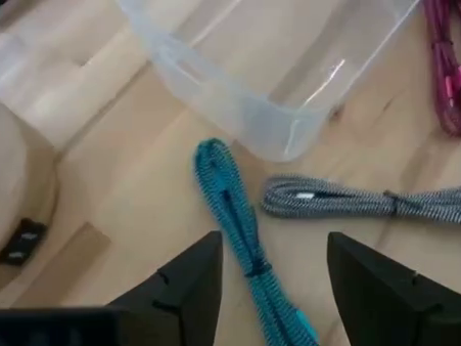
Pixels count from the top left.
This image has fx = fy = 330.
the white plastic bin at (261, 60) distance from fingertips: 18.4 cm
